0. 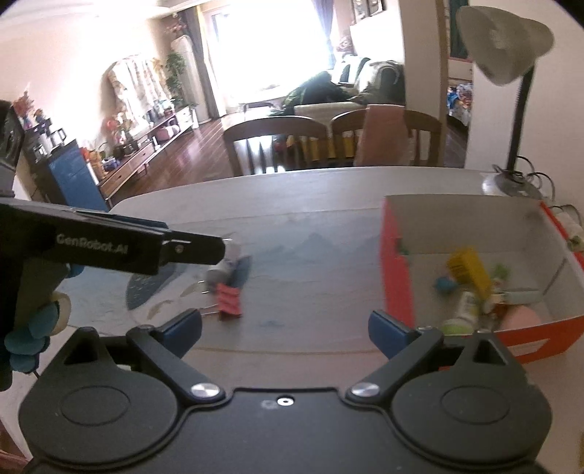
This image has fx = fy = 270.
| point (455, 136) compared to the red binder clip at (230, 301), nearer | red binder clip at (230, 301) |
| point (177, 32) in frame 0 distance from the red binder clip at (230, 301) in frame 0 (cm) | 489 |
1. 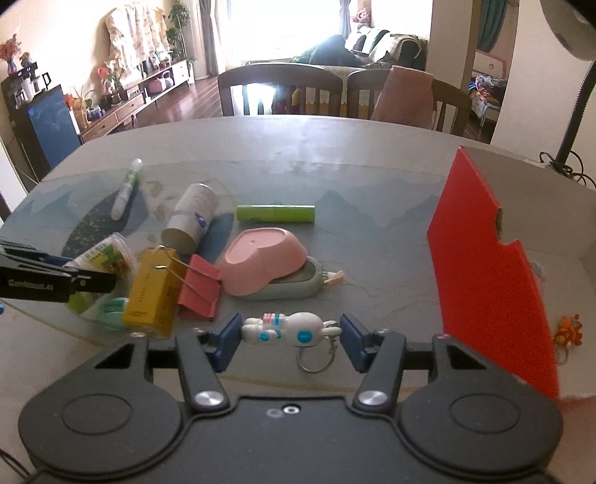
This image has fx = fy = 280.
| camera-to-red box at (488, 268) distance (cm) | 14 |
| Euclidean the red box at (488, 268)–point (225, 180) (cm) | 30 |
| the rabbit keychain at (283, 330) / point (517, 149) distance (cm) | 100 |
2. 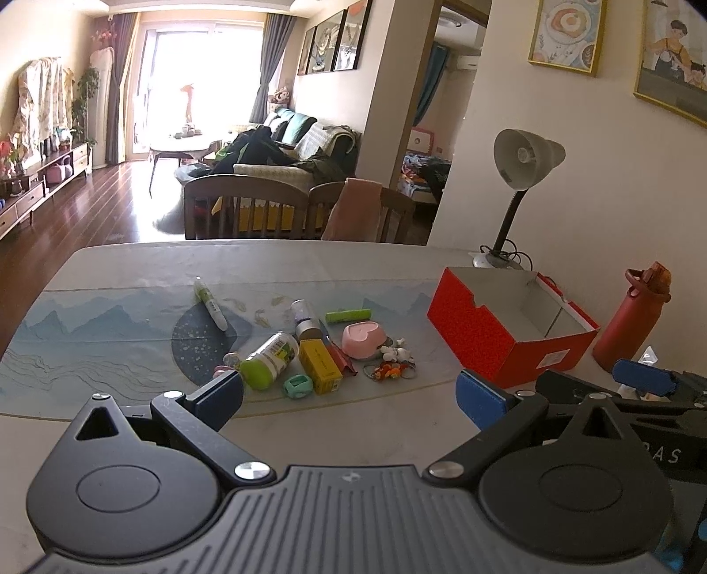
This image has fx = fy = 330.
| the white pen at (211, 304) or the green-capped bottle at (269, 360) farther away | white pen |
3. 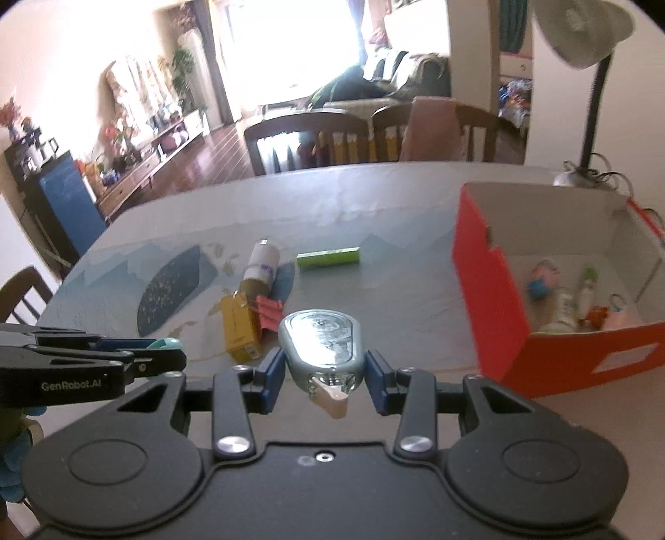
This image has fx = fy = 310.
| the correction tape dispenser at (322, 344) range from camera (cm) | 13 |
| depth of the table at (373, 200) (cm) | 49 |
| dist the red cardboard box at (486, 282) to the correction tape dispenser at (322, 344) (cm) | 18 |
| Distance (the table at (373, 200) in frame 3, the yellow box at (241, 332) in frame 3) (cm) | 31 |
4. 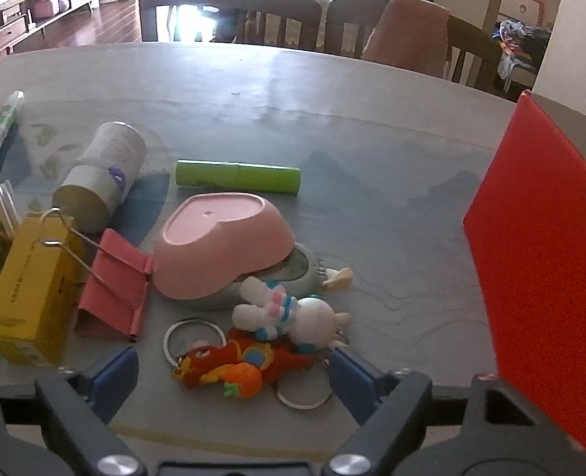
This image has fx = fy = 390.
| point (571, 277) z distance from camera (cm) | 13 |
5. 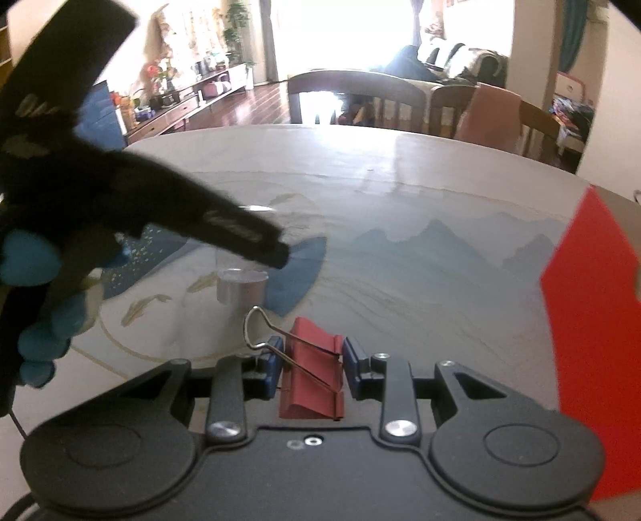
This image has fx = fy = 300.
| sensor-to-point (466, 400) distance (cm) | 6 |
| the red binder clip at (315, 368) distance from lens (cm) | 12 |
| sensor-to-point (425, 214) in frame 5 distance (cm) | 28 |
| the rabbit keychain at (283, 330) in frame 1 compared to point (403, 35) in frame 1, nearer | rabbit keychain at (283, 330) in frame 1 |
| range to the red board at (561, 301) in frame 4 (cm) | 14 |
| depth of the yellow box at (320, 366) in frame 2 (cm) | 40 |
